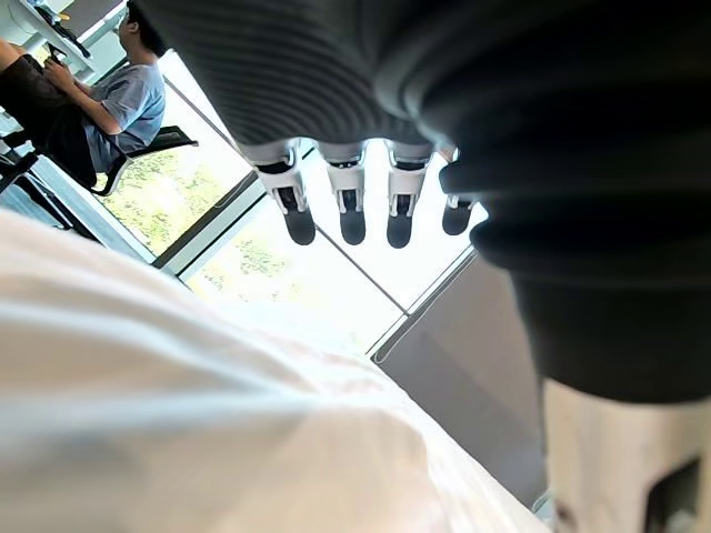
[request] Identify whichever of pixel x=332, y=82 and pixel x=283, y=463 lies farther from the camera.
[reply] pixel x=283, y=463
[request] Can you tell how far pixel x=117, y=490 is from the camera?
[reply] approximately 110 millimetres
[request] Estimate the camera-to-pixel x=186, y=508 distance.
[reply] approximately 117 millimetres
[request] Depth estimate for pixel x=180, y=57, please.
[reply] approximately 73 millimetres
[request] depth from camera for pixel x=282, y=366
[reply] approximately 194 millimetres
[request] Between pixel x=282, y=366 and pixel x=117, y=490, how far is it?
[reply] approximately 92 millimetres
